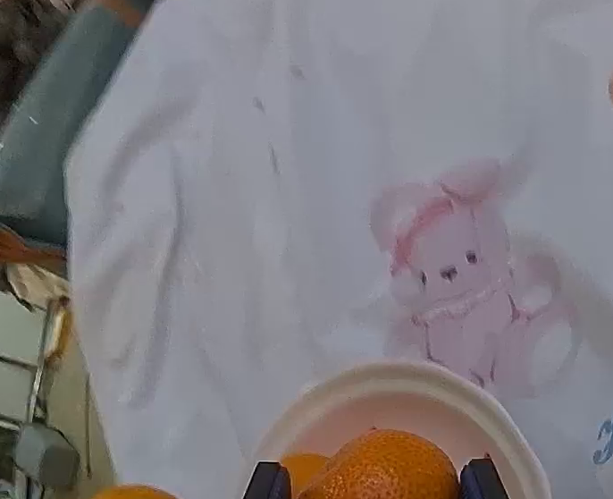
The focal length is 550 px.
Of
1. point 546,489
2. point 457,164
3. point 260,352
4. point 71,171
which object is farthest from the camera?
point 71,171

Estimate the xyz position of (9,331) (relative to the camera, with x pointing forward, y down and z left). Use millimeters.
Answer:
(2362, 334, 1440)

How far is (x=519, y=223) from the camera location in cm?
25.9

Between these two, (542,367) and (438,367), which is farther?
(438,367)

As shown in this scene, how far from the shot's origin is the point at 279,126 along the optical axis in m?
0.39

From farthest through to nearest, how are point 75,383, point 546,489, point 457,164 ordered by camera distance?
point 75,383 > point 457,164 > point 546,489

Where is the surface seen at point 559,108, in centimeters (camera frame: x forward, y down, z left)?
(26.3, -7.9, -13.0)

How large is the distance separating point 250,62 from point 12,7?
17.98 inches

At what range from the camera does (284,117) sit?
0.40 m

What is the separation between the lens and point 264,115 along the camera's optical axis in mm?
476

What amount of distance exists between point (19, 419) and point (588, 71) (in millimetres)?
2559

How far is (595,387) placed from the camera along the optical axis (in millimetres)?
197

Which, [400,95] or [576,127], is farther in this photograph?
[400,95]

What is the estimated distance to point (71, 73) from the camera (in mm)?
630

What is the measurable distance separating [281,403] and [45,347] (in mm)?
2453

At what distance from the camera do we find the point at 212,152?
526 millimetres

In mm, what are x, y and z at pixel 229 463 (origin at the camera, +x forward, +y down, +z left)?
(330, 134, 52)

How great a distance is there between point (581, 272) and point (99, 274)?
41.2cm

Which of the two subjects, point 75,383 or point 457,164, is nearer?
point 457,164

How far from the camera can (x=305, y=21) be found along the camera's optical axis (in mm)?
460

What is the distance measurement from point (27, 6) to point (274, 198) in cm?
60.8

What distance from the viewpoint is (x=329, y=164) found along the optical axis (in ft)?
1.24

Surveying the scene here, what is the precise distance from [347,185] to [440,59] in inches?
4.25
